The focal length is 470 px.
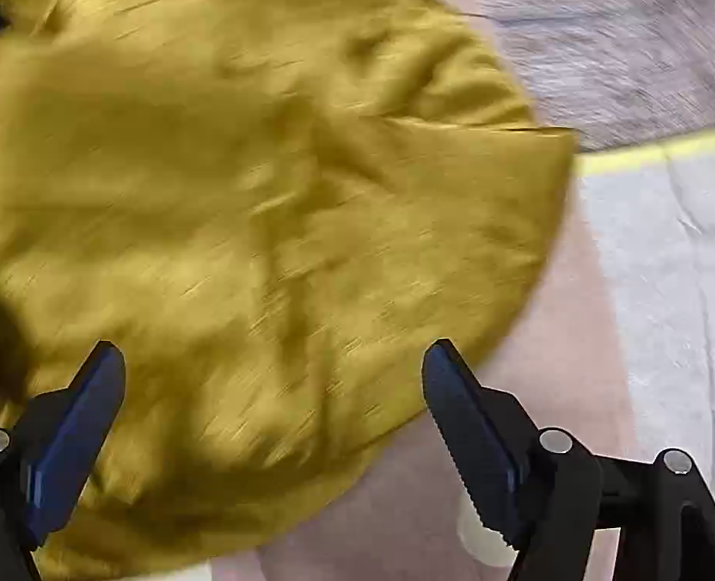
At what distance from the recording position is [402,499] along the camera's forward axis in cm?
21.0

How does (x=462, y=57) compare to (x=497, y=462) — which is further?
(x=462, y=57)

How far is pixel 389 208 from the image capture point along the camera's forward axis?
21.1 cm

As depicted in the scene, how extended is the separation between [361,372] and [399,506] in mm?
71

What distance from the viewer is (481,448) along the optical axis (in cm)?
9.0

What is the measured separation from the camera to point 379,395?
0.681 feet

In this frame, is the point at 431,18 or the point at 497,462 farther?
the point at 431,18

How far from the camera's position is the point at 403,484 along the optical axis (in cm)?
21.1

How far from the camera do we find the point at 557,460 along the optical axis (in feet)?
0.256

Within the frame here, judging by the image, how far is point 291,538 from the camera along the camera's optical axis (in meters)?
0.206

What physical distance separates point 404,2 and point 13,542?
0.266 m

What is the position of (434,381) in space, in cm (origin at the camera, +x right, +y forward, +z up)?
(2.0, 11.8, -2.3)

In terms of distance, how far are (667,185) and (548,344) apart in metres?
0.121

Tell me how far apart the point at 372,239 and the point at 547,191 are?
0.093 metres

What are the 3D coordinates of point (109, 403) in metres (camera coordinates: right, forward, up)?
(-0.057, 0.098, -0.029)

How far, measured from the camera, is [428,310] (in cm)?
21.1
